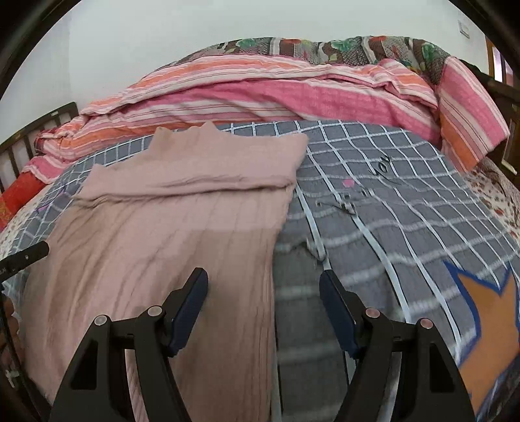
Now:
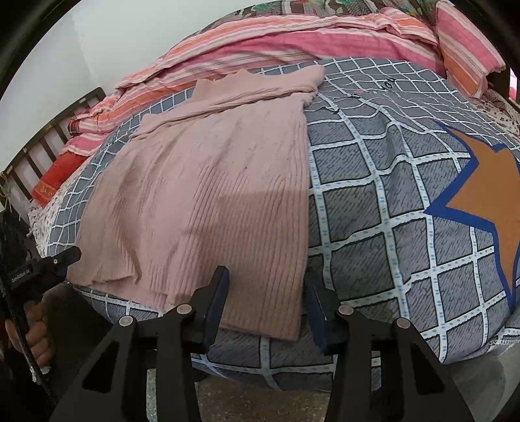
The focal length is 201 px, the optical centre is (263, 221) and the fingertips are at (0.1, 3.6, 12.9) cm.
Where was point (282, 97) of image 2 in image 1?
[246, 193]
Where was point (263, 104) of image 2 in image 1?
[221, 199]
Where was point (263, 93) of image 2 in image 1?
[222, 182]
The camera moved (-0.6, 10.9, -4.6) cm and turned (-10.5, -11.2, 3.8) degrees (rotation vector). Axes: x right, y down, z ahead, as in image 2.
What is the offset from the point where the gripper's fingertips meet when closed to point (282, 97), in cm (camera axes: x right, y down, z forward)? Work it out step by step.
In image 1: (246, 193)
Lens distortion: too large to triangulate
Estimated depth ≈ 23.5 cm
Right of the camera ≈ 2.5 cm
Down from the camera ≈ -16.9 cm
Offset = (right, down, depth) - fingertips = (2.5, -16.9, 23.5) - (0.1, 3.6, 12.9) = (2.4, -20.5, 10.6) cm
Is that point where the fingertips would close? no
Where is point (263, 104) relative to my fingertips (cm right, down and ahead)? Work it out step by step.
In image 1: (221, 199)
Lens distortion: too large to triangulate
Estimated depth ≈ 22.9 cm
Right of the camera ≈ -0.1 cm
Down from the camera ≈ -15.3 cm
Offset = (right, down, depth) - fingertips = (-0.1, -15.3, 22.9) - (0.1, 3.6, 12.9) = (-0.2, -18.9, 10.0) cm
Is that point where the fingertips would close? no
